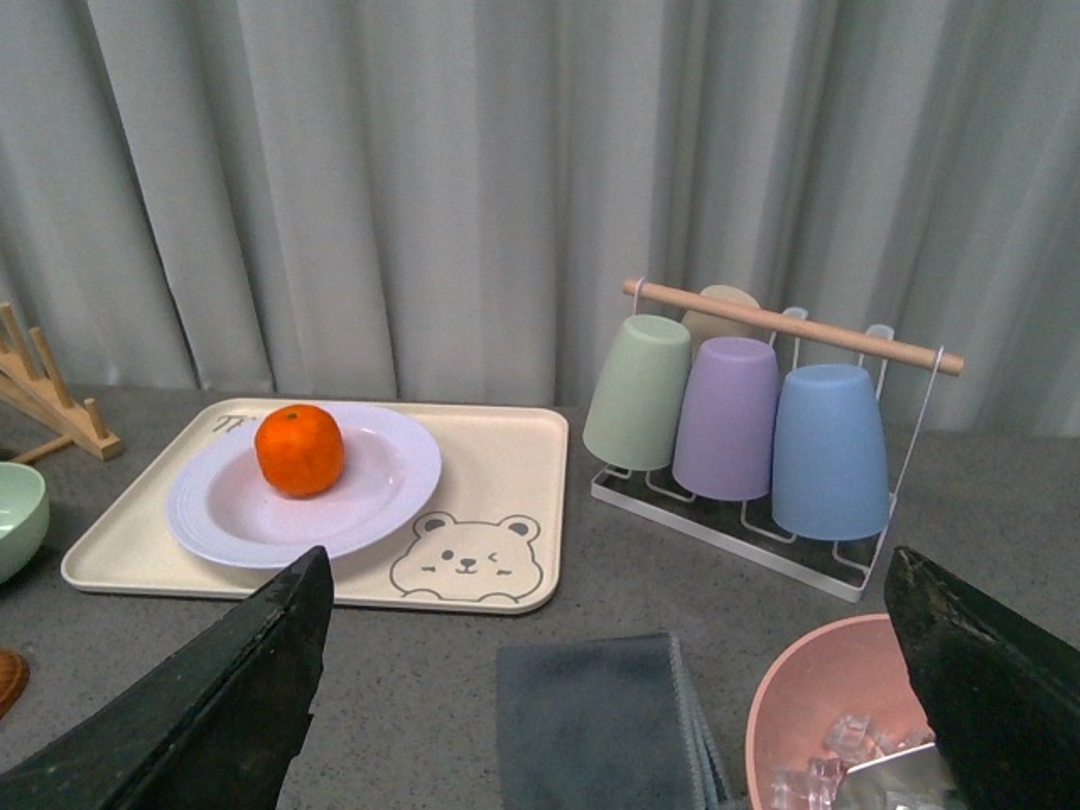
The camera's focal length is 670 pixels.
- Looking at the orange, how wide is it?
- 6.9 centimetres.
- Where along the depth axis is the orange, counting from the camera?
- 56.2 centimetres.
